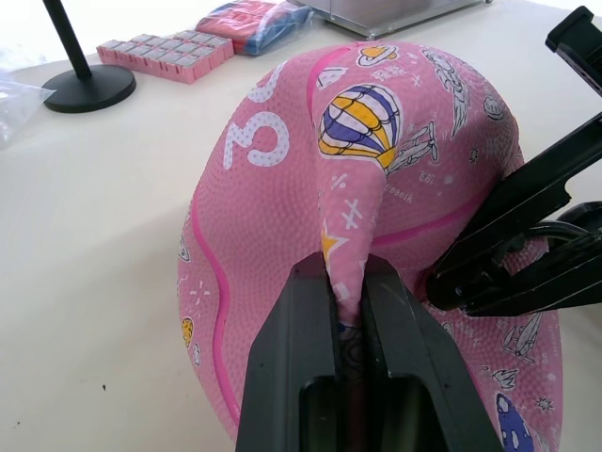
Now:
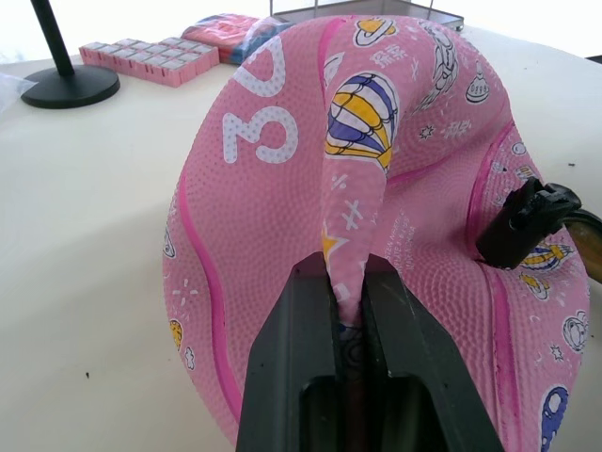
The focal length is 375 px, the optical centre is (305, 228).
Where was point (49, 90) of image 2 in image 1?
[69, 95]
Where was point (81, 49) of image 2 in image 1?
[98, 48]
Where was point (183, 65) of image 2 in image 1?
[197, 61]
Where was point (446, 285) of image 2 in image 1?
hidden
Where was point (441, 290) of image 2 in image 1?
hidden
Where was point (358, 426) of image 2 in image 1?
on the gripper
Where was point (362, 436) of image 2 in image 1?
on the gripper
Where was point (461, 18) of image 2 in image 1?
out of view
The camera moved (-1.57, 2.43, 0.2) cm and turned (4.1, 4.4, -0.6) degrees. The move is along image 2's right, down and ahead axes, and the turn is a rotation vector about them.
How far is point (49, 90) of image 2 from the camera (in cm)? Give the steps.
Same point in image 1: (69, 95)
Lens distortion: too large to triangulate
Depth by eye ≈ 37.0 cm
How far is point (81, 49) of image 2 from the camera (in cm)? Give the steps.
Same point in image 1: (98, 48)
Lens distortion: small
With the camera's turn undone = (98, 48) rotated by (-4.1, -4.4, 0.6) degrees = (68, 70)
Parallax in y = 70 - 49 = 21 px
Pixels from centre = 70 - 228 = -158 px
Depth = (focal length · move down - pixels from centre · move ahead) / parallax = (375 · 2.43 - (-158) · 0.2) / 21 = (911.25 - (-31.6)) / 21 = 942.85 / 21 = 44.9 cm
